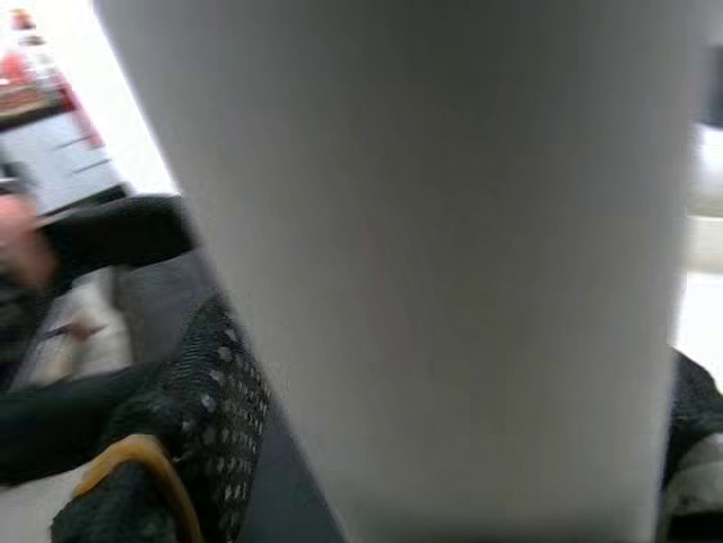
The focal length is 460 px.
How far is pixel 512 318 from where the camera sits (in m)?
0.051

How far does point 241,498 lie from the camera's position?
0.066 meters

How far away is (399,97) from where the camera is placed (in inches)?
1.76

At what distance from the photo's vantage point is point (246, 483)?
0.068m

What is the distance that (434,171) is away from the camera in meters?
0.046

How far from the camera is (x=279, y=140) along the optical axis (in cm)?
4.8

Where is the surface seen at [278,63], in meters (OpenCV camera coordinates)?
(-0.008, -0.020, 0.046)

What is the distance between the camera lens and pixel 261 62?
46 millimetres

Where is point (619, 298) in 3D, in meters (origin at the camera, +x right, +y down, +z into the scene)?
(0.030, 0.004, 0.053)

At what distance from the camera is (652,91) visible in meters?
0.047

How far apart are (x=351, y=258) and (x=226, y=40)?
0.083 ft

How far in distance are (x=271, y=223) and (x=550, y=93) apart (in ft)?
0.105

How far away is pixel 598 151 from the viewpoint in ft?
0.155

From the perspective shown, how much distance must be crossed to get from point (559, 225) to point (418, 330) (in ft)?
0.062

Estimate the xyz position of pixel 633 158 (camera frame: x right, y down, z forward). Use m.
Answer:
(0.029, -0.011, 0.048)
